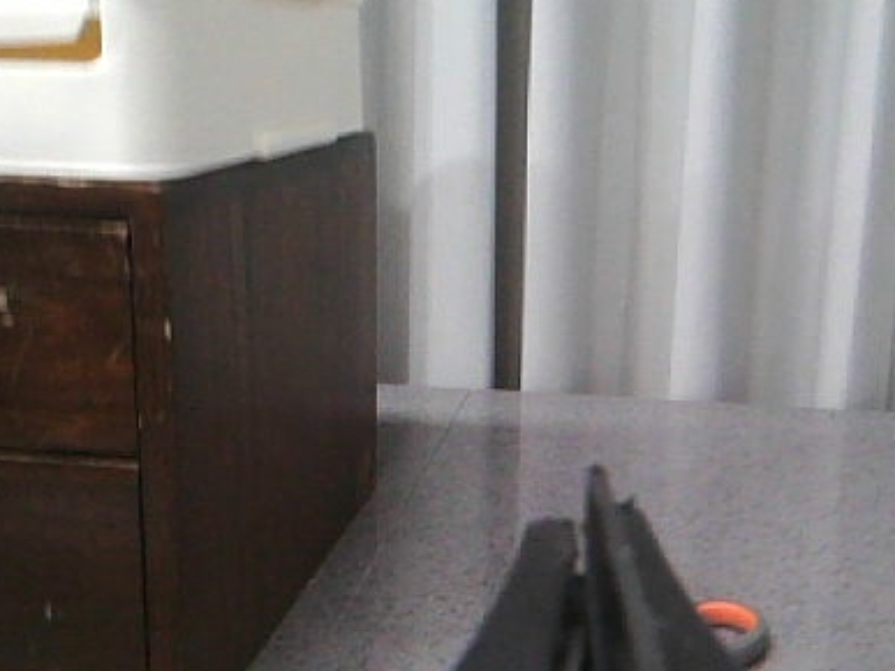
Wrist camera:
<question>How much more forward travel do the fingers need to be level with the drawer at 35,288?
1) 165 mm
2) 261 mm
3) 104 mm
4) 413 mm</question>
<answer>2</answer>
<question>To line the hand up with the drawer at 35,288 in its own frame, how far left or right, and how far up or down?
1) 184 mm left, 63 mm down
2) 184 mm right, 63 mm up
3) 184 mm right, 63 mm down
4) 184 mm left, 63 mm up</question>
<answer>1</answer>
